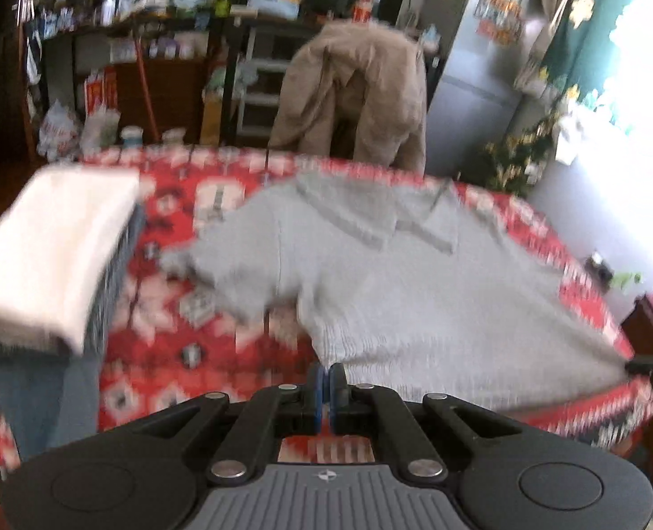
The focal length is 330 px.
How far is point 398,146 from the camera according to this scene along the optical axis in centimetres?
118.1

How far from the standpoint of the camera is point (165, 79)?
131.6 centimetres

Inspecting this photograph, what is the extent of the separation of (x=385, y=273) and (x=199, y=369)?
0.739ft

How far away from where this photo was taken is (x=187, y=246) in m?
0.337

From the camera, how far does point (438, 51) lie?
130.1cm

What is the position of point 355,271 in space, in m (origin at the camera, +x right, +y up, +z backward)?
(0.032, -0.007, -0.366)

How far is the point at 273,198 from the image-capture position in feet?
1.424

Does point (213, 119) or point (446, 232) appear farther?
point (213, 119)

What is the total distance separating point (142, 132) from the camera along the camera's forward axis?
4.725 ft

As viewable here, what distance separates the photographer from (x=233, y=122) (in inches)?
62.94

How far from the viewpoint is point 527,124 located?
4.587 ft

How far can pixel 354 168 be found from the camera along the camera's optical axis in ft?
1.900

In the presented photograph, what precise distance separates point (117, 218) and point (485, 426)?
1.079ft

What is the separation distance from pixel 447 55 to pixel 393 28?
343mm

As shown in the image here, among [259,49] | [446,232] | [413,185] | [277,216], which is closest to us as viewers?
[277,216]

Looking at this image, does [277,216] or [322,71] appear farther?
[322,71]

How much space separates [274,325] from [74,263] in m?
0.186

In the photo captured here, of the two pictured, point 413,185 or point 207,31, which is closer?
point 413,185

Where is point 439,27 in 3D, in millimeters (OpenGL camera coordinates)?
(555, 1205, -1281)

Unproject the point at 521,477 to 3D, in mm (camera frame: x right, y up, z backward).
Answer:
(39, -41, -48)

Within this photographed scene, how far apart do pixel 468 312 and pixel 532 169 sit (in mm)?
1377

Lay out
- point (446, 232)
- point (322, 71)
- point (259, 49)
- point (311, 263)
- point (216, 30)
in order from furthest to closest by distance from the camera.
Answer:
point (259, 49)
point (216, 30)
point (322, 71)
point (446, 232)
point (311, 263)

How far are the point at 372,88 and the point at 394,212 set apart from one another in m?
0.693
